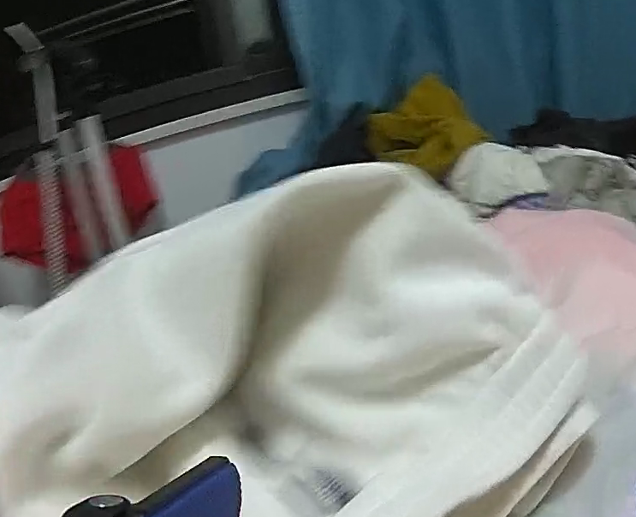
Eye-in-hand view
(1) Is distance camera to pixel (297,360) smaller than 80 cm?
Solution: yes
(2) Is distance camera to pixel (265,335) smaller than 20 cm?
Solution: no
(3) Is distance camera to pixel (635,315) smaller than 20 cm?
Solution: no
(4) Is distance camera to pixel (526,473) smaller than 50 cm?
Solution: yes
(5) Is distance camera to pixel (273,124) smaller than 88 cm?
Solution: no
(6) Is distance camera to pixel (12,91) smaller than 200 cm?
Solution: yes
